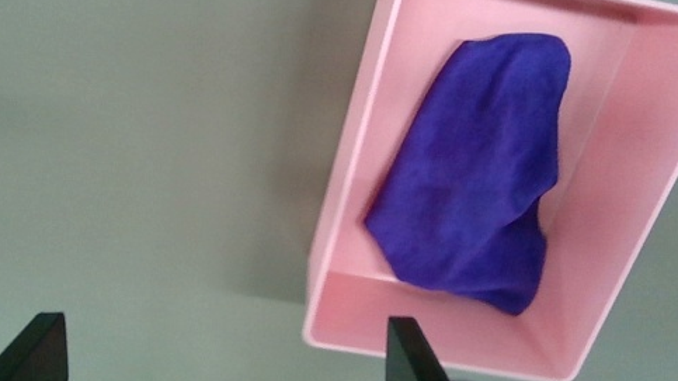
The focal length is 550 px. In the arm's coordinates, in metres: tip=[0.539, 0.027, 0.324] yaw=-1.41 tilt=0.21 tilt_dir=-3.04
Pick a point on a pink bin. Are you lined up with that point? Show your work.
Pink bin: at (637, 100)
Where the gripper would land: (256, 77)
Offset right in the picture ≈ 0.312 m
Offset up in the picture ≈ -0.011 m
Picture right, in the arm's axes = (cos(yaw), sin(yaw)) = (cos(-1.41), sin(-1.41)) = (0.160, -0.987)
Picture up, in the arm's axes = (-sin(yaw), cos(yaw)) = (0.987, 0.160)
Move = offset right × picture right + offset up × picture up = 0.312 × (0.160, -0.987) + (-0.011) × (0.987, 0.160) = (0.039, -0.310) m
Target = tip + move = (0.539, 0.027) + (0.039, -0.310) = (0.578, -0.283) m
Length of the move = √(0.039² + (-0.310)²) = 0.312 m
Lined up (within 0.02 m)? 0.312 ≥ 0.02, so no
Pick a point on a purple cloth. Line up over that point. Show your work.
Purple cloth: at (454, 225)
Where the gripper would land: (256, 77)
Offset right in the picture ≈ 0.180 m
Offset up in the picture ≈ -0.135 m
Picture right, in the arm's axes = (cos(yaw), sin(yaw)) = (cos(-1.41), sin(-1.41)) = (0.160, -0.987)
Picture up, in the arm's axes = (-sin(yaw), cos(yaw)) = (0.987, 0.160)
Move = offset right × picture right + offset up × picture up = 0.180 × (0.160, -0.987) + (-0.135) × (0.987, 0.160) = (-0.104, -0.199) m
Target = tip + move = (0.539, 0.027) + (-0.104, -0.199) = (0.435, -0.172) m
Length of the move = √((-0.104)² + (-0.199)²) = 0.225 m
Lined up to begin with (within 0.02 m)? 0.225 ≥ 0.02, so no
